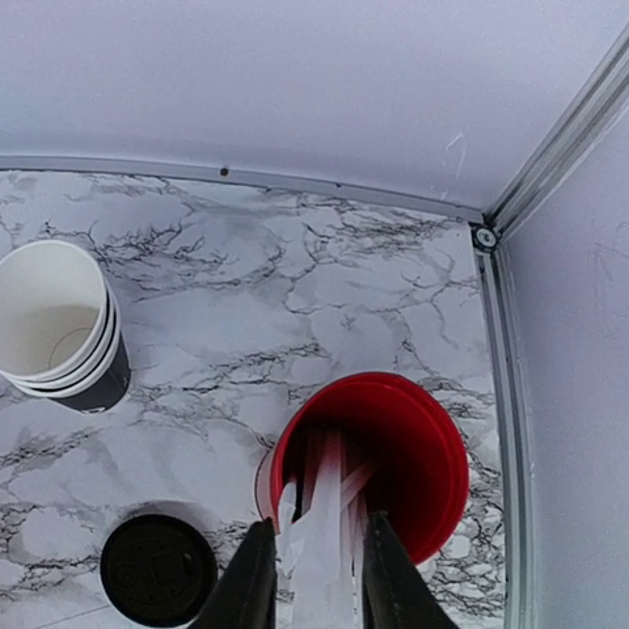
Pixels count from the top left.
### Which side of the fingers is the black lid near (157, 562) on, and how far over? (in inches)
Close to 4.5 inches to the left.

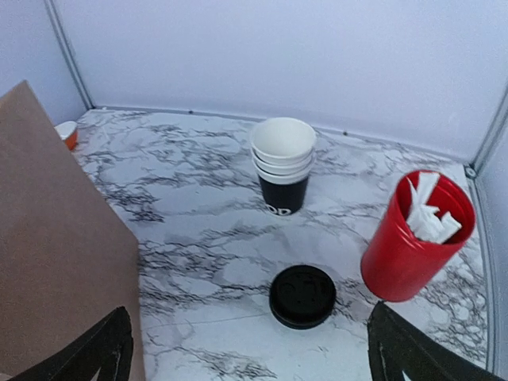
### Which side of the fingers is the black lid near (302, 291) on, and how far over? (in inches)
Close to 2.7 inches to the right.

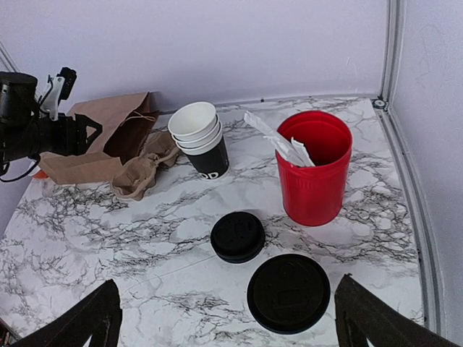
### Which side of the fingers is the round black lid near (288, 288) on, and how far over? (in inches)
Close to 2.5 inches to the right.

